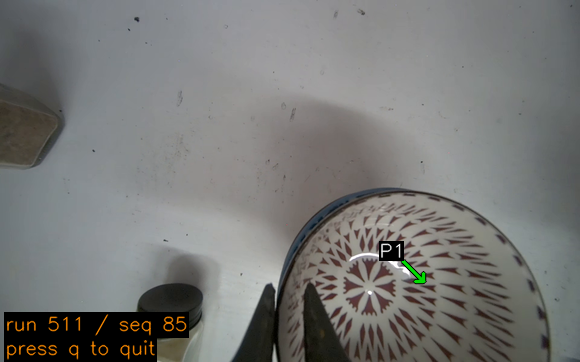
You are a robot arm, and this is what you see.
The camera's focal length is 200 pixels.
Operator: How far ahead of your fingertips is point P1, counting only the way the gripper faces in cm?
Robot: 1.8 centimetres
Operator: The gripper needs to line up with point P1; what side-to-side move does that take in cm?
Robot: 7.9 centimetres right
